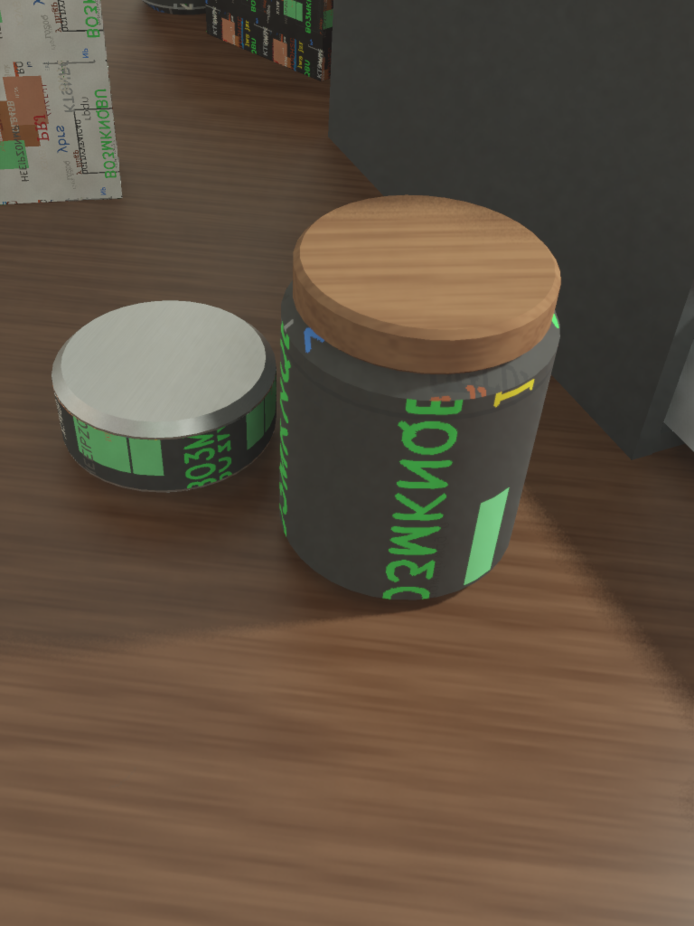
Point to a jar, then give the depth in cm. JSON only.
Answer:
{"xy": [411, 391], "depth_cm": 26.5}

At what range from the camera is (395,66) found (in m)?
0.496

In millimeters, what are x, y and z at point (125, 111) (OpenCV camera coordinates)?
(-141, -223, 611)

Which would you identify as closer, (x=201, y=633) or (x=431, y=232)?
(x=431, y=232)

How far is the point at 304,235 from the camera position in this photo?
0.944ft

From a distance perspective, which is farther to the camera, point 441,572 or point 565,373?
point 565,373

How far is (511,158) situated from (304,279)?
0.613ft

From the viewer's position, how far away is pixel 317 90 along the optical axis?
65.2 cm

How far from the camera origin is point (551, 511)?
1.202ft

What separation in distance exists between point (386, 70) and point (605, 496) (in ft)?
0.881

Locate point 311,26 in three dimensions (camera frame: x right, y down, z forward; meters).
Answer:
(-0.024, -0.293, 0.645)

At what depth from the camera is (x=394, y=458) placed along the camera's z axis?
0.920ft

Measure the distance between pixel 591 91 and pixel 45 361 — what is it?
0.816 ft

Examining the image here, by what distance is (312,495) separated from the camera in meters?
0.308

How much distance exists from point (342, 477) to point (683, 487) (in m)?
0.160

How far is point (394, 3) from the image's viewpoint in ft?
1.578

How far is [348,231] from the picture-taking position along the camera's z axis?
29.1 centimetres
